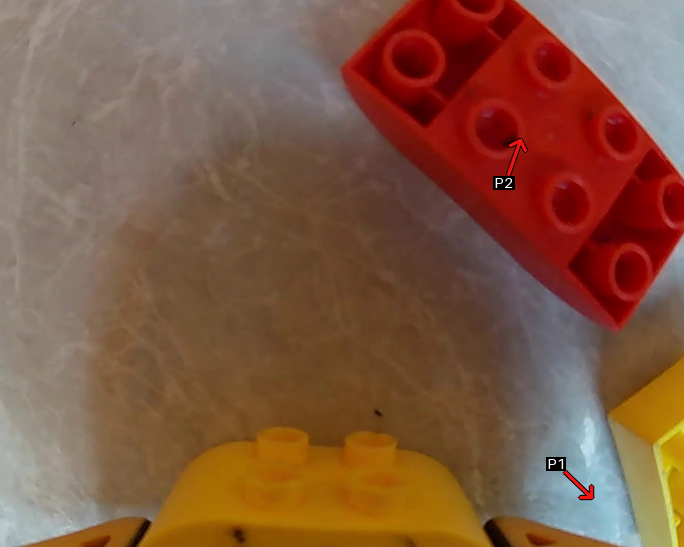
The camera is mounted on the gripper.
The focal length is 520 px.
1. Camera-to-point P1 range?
About 10.2 centimeters.
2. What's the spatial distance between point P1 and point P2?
About 8.4 centimeters.
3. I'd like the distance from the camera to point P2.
About 7.3 centimeters.
